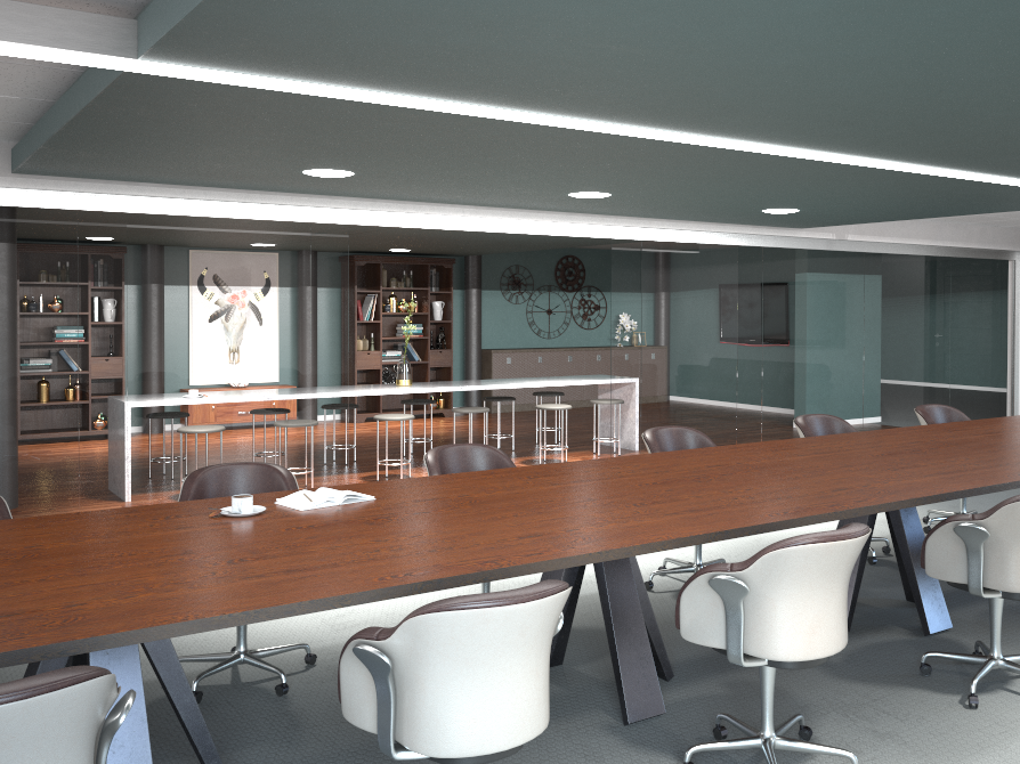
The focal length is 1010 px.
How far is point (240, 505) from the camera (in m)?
3.21
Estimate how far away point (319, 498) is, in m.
3.43
